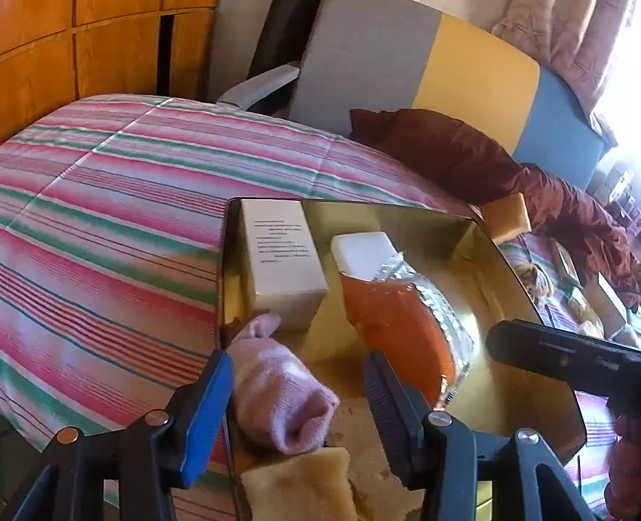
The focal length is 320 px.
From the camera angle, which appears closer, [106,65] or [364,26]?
[106,65]

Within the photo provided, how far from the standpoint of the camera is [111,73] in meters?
0.651

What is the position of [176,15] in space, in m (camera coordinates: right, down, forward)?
(-0.472, -0.857, 0.754)

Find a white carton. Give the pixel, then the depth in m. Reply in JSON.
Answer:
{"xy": [279, 264], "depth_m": 0.211}

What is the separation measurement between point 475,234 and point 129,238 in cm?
36.3

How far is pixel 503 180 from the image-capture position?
0.400 m

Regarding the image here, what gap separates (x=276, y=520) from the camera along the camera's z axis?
0.109 metres

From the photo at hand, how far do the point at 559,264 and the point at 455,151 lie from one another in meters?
0.265

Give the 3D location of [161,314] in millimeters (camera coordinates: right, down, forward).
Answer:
(-122, 41, 218)

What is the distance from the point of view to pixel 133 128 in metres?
0.401

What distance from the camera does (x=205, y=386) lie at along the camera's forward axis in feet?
0.291

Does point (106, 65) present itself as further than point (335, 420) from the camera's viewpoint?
Yes

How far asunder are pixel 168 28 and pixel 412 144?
95.1 centimetres

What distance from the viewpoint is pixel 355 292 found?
0.203 m

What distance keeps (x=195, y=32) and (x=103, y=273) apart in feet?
3.881

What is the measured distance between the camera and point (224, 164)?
37.4 cm

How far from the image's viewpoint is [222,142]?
0.414 meters

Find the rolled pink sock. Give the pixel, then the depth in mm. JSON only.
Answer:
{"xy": [284, 392], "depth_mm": 143}

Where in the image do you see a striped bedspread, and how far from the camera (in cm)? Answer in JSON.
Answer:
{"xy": [74, 223], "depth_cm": 25.2}

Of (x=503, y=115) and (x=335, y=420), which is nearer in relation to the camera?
(x=335, y=420)
